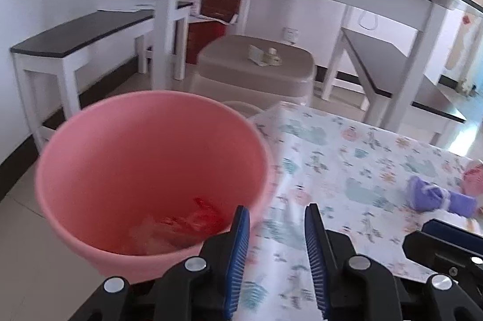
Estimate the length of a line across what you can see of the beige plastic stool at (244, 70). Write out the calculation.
Physical size ≈ 26.1 cm
Endpoints: (197, 62), (313, 83)
Size in pixels = sqrt((313 - 197)^2 + (83 - 62)^2) = 118 px
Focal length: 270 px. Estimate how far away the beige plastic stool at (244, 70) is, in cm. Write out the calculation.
Depth = focal length * physical size / size in pixels = 270 * 26.1 / 118 = 59.7 cm
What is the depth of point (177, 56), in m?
1.407
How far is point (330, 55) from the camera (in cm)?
174.5
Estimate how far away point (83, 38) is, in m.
0.612
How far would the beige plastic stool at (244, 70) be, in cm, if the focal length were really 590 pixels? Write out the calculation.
Depth = focal length * physical size / size in pixels = 590 * 26.1 / 118 = 130.5 cm
